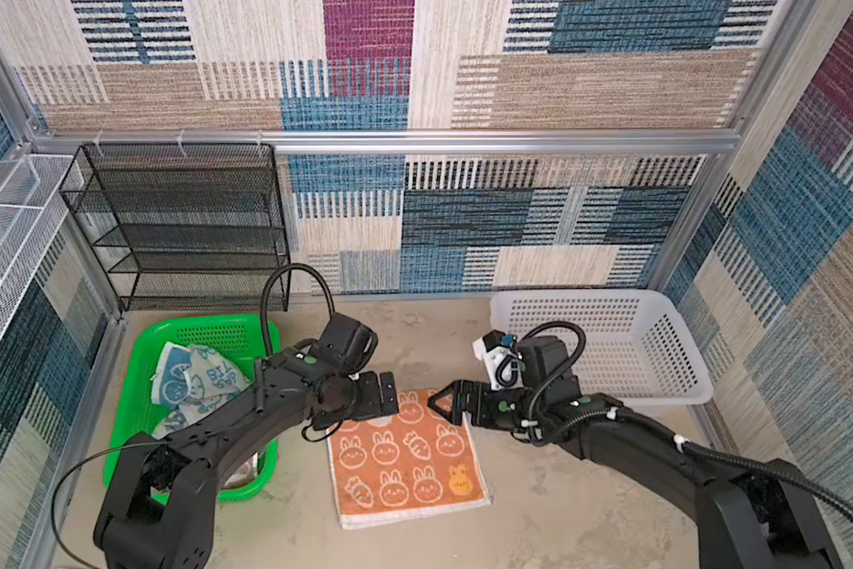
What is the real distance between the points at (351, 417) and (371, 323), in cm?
39.9
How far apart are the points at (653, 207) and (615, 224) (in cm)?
7.4
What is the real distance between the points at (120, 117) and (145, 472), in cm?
67.8
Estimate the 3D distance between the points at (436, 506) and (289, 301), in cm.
48.4
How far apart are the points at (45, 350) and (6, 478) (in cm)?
23.3
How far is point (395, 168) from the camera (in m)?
1.033
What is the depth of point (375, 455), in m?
0.977
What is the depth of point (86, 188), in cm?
94.4
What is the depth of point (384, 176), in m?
1.048
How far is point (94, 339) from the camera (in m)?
1.191
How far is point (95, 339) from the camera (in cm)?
119.8
